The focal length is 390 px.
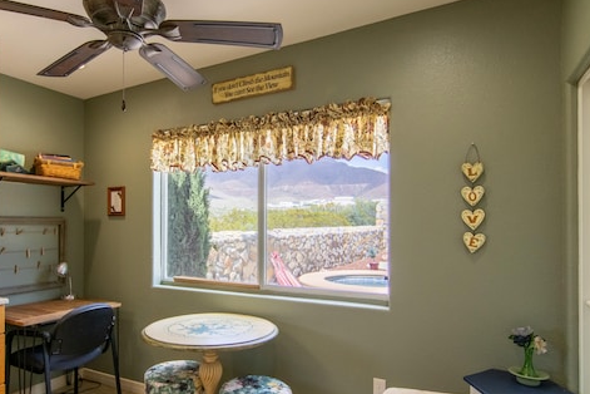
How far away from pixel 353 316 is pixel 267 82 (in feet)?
5.34

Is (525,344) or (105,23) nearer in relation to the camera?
(105,23)

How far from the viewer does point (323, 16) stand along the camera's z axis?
7.60ft

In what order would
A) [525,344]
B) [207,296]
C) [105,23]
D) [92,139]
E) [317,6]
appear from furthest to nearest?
[92,139] → [207,296] → [317,6] → [525,344] → [105,23]

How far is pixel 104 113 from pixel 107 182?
627 millimetres

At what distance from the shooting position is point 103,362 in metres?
3.18

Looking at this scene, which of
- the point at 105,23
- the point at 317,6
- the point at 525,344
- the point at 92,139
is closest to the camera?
the point at 105,23

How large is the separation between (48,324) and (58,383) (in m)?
0.71

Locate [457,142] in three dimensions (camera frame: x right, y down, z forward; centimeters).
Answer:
(86, -28, 221)

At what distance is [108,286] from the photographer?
10.6ft

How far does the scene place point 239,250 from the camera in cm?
286

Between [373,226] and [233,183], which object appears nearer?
[373,226]

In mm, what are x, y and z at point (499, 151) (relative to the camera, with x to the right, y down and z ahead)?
(1024, -225, 2128)

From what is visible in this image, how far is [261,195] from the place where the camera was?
278 cm

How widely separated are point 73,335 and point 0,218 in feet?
3.83

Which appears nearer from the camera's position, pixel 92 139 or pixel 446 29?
pixel 446 29

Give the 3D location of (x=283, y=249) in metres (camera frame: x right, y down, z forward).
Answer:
(-0.09, 0.37, 2.71)

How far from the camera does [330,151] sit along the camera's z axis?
2.46 meters

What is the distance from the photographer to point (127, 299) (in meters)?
3.13

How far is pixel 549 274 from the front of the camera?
201cm

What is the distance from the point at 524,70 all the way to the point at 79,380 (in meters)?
3.92

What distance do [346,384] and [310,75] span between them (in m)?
1.94

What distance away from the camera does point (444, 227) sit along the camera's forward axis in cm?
221
